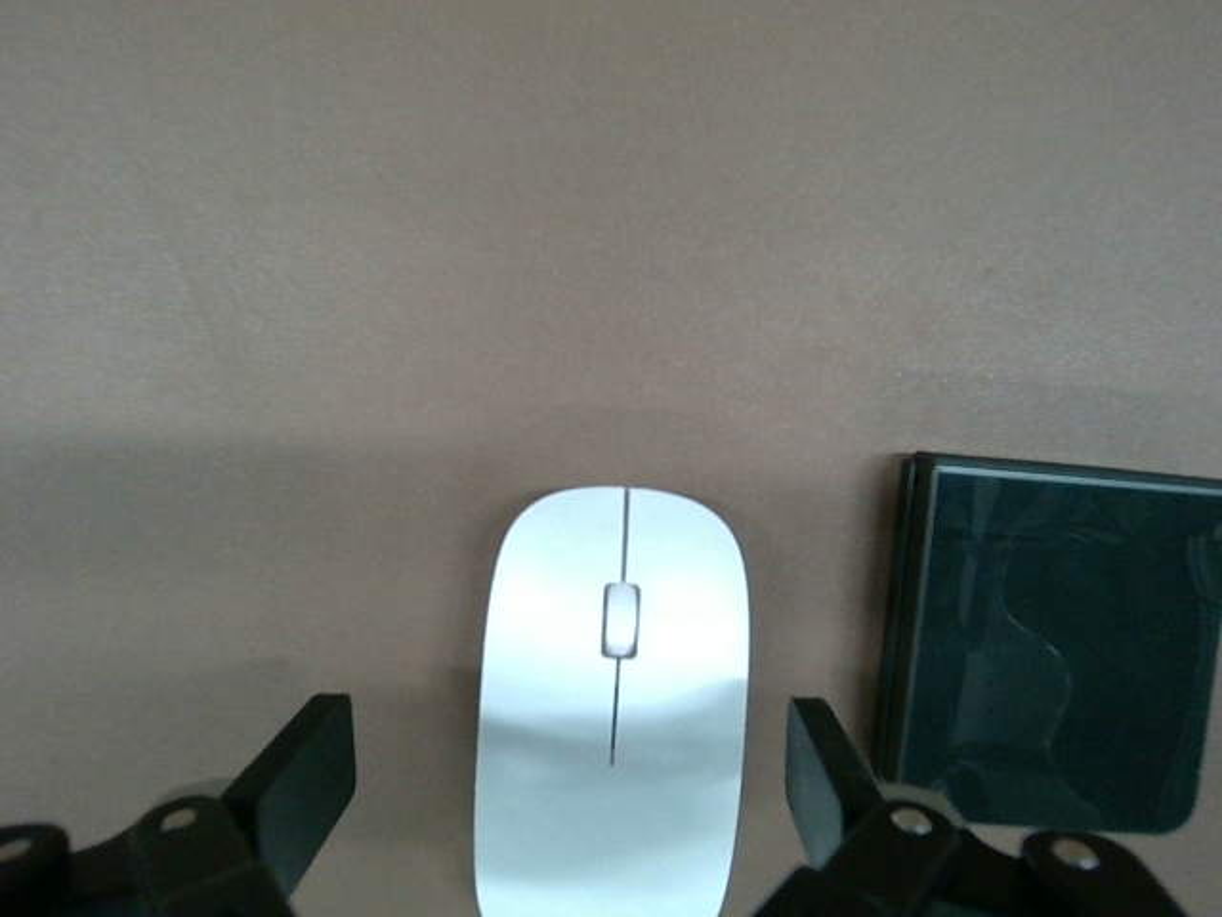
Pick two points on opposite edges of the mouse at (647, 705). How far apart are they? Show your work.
True size ≈ 5.5 cm
Endpoints: (477, 698), (745, 710)
Apparent size = √((745 − 477)² + (710 − 698)²) = 268 px
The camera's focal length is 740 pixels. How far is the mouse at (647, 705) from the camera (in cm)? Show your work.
Depth = focal length × true size ÷ apparent size = 740 × 5.5 ÷ 268 = 15.2 cm
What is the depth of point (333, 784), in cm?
14.2
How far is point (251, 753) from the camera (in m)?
0.175
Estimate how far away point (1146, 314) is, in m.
0.172
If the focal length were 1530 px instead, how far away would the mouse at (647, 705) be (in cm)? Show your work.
Depth = focal length × true size ÷ apparent size = 1530 × 5.5 ÷ 268 = 31.4 cm
